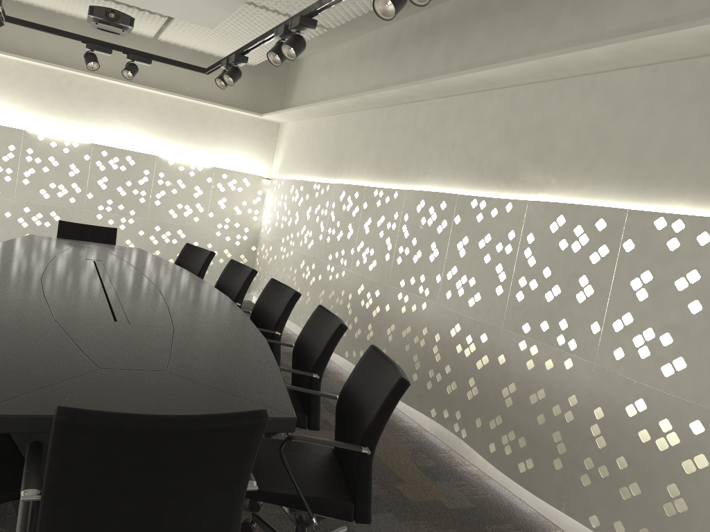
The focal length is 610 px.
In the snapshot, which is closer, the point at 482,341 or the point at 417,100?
the point at 482,341

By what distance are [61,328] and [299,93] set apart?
4827 millimetres

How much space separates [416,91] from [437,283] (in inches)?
48.8

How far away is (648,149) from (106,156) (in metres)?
5.05

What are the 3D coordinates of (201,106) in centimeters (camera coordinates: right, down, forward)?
(-161, -168, 645)

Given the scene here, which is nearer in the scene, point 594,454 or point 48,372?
point 48,372

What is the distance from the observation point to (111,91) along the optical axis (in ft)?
19.9

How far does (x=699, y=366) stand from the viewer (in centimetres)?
214

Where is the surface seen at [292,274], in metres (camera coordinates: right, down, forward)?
(-0.59, 0.08, 5.75)

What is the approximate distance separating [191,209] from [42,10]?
2.26 meters

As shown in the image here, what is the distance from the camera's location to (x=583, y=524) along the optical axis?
2.52 meters

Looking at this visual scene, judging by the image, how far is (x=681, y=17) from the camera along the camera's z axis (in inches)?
97.0

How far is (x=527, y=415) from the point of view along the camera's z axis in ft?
9.35

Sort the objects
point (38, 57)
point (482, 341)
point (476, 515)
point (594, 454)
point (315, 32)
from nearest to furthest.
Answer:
point (594, 454) → point (476, 515) → point (482, 341) → point (315, 32) → point (38, 57)

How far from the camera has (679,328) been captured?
223cm

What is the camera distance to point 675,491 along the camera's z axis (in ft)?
7.37

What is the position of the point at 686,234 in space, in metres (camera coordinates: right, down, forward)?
(1.22, -0.12, 2.27)

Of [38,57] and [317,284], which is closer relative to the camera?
[317,284]

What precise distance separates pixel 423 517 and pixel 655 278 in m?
1.34

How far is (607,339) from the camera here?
2508 millimetres

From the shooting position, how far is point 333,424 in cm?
348

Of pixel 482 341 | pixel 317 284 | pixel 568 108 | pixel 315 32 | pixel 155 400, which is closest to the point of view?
pixel 155 400

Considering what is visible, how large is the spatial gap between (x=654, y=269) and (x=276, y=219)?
176 inches
